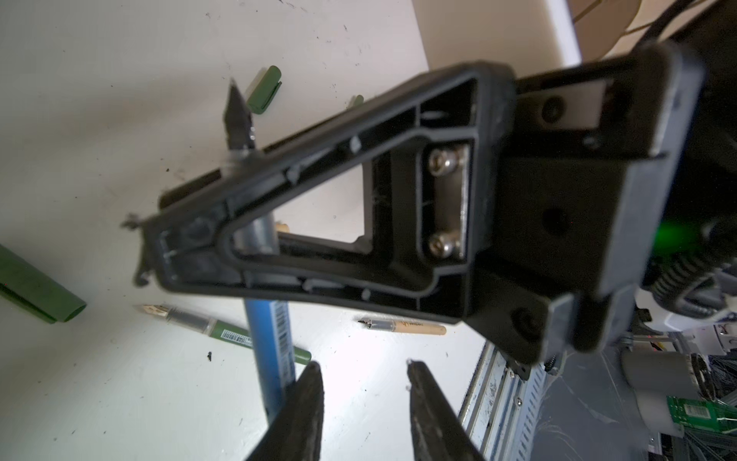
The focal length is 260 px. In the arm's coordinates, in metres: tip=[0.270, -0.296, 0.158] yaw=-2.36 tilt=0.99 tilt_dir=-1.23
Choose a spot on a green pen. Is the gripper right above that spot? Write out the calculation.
Green pen: at (221, 330)
Spot straight below the gripper: (269, 361)
Error right in the image: about -0.038 m
Error up in the image: about 0.021 m
Image right, in the arm's axes = (cos(yaw), sin(yaw)) = (cos(-2.36), sin(-2.36)) = (-0.710, -0.704)
Image up, in the arm's axes = (-sin(yaw), cos(yaw)) = (0.704, -0.710)
Move = error right * image right + error up * image up = -0.038 * (-0.710, -0.704) + 0.021 * (0.704, -0.710) = (0.042, 0.012) m
New position = tip + move = (0.270, -0.296) + (0.042, 0.012) = (0.312, -0.284) m
Length of the move = sqrt(0.042^2 + 0.012^2) = 0.044 m
Lined up (within 0.02 m)? 0.044 >= 0.02, so no
